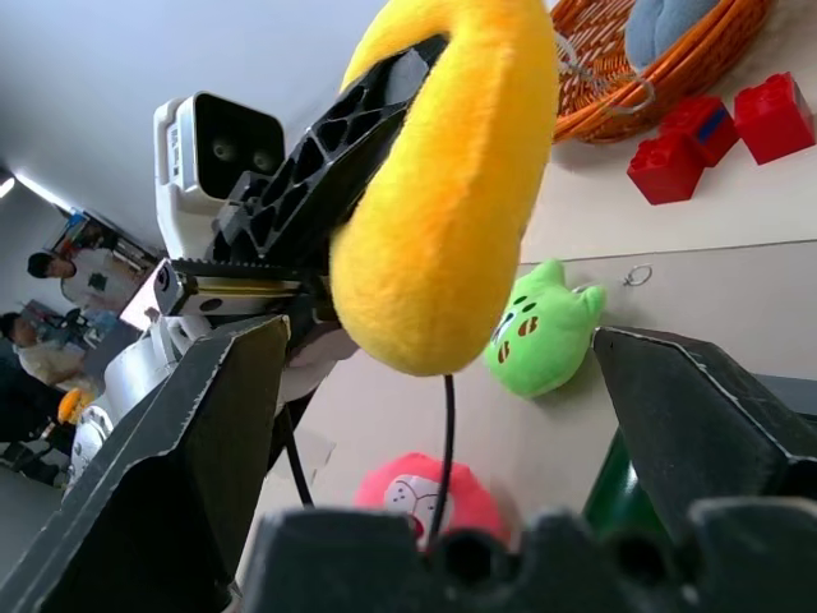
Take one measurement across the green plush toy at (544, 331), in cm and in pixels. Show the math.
Real span ≈ 7.9 cm
Endpoints: (516, 394), (565, 286)
Apparent span = sqrt((565 - 516)^2 + (394 - 286)^2) = 119 px
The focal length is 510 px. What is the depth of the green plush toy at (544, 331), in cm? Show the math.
Distance = focal length * real span / apparent span = 510 * 7.9 / 119 = 33.9 cm
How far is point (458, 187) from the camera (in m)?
0.093
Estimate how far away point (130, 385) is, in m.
0.209
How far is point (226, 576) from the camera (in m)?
0.069
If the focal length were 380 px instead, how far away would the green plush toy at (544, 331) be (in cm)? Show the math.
Distance = focal length * real span / apparent span = 380 * 7.9 / 119 = 25.2 cm
